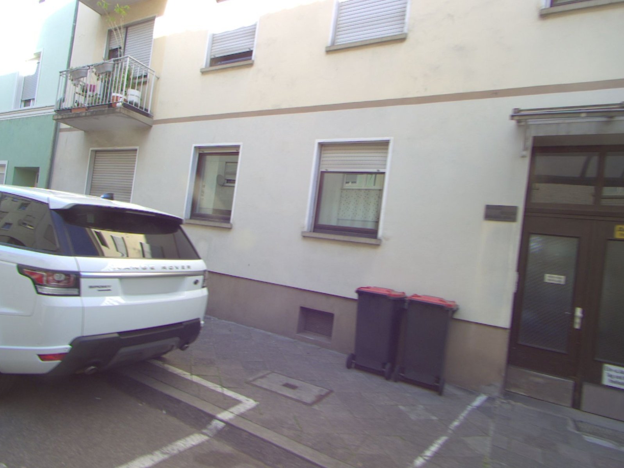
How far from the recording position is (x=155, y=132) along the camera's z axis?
821 cm

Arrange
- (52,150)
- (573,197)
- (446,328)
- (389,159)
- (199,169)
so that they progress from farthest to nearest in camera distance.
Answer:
(52,150) > (573,197) > (199,169) > (389,159) > (446,328)

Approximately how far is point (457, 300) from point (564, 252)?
1403 mm

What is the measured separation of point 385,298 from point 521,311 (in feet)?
6.07

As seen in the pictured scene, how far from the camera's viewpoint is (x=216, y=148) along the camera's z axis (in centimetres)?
732

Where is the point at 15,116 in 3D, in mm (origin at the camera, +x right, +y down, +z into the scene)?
(-8965, -3426, 11209)

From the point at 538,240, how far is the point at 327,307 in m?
2.97

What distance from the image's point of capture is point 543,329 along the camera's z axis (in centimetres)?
504

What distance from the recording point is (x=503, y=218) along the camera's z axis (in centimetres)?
492

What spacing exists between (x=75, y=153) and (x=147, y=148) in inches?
111

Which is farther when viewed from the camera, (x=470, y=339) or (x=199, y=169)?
(x=199, y=169)

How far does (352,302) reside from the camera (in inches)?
227

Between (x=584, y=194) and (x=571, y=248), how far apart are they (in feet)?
14.7

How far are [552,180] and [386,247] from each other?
430cm

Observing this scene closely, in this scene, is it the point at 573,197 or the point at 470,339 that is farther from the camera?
the point at 573,197

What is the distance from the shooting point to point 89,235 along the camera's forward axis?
2.92 m

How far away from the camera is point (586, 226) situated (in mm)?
4896

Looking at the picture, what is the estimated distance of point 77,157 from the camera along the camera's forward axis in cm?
950

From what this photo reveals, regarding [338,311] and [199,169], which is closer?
[338,311]

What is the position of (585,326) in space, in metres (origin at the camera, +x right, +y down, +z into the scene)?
(3.27, 1.08, 4.82)

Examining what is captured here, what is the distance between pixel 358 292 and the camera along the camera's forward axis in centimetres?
572

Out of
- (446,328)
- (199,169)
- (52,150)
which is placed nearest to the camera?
(446,328)

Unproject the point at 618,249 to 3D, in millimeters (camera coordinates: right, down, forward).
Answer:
(3609, 179, 4773)
